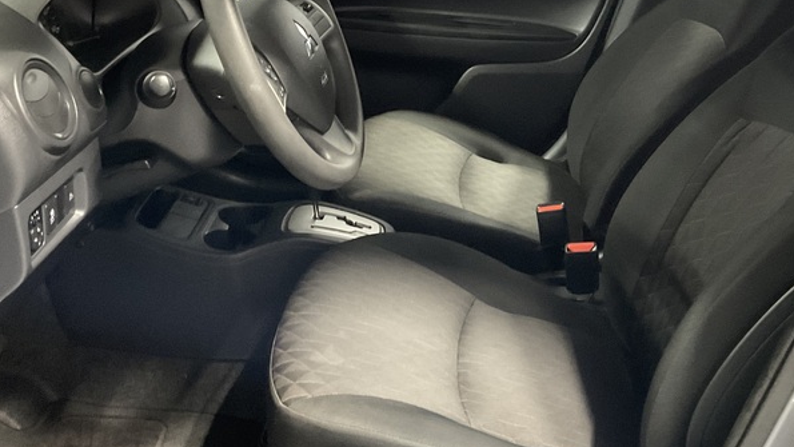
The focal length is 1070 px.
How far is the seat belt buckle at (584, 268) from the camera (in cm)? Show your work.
Opposite edges: (581, 241), (584, 296)
True size ≈ 8.1 cm
Size in pixels = √((584 - 581)² + (296 - 241)²) = 55 px
Depth = focal length × true size / size in pixels = 1070 × 8.1 / 55 = 157.6 cm
